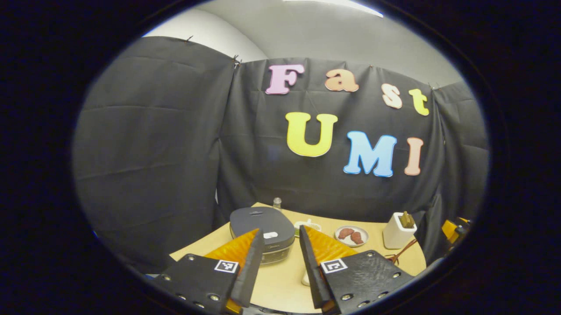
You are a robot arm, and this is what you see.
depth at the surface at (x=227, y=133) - 1.075 m.
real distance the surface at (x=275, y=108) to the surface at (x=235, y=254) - 1.075 m.
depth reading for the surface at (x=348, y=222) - 0.833 m.
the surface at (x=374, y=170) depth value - 0.846 m.
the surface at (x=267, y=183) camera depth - 1.070 m.
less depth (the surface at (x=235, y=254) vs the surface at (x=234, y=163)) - The surface at (x=235, y=254).
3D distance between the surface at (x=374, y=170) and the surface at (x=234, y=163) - 1.079 m.
